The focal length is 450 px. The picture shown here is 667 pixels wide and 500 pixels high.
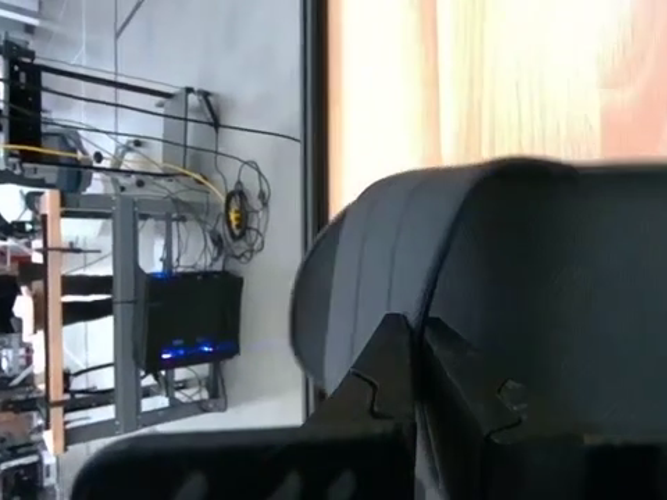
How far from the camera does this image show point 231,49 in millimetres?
2646

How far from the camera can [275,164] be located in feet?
7.438

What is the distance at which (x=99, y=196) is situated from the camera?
2.559 m

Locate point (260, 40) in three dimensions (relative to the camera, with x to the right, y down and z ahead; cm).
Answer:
(-37.4, -108.9, 239.1)

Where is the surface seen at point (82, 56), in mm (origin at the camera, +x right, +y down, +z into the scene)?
(-2404, -1870, 4572)

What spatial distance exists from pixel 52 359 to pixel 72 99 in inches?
68.85

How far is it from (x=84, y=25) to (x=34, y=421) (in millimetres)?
3798

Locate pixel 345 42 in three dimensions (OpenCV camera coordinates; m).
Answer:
(0.012, -0.188, 0.409)

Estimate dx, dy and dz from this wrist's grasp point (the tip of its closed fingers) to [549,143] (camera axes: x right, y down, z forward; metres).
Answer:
(0.090, -0.075, 0.114)

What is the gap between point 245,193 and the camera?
2.505 meters

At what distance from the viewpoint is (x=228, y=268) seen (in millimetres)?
2664

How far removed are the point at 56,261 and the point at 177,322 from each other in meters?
0.623

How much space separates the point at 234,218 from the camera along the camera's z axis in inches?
101.51

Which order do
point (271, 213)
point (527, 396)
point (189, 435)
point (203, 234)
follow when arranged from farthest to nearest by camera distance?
point (203, 234), point (271, 213), point (527, 396), point (189, 435)

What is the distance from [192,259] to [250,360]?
2.528 ft

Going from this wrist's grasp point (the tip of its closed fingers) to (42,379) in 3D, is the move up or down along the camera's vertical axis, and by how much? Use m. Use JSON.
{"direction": "down", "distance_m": 0.609}

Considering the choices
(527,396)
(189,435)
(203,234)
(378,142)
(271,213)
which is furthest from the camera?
(203,234)

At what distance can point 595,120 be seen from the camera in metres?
0.201

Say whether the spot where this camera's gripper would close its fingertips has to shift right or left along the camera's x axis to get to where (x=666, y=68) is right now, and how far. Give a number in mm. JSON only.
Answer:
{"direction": "right", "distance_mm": 121}

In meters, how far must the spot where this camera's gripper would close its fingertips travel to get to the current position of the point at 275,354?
2.260

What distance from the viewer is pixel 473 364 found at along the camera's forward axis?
76mm

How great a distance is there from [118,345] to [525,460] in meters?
2.631

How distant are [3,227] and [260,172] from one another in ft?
4.690

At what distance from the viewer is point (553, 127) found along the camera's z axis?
0.219 meters

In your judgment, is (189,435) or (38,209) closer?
(189,435)

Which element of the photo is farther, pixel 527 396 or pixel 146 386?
pixel 146 386

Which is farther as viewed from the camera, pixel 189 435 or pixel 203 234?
pixel 203 234
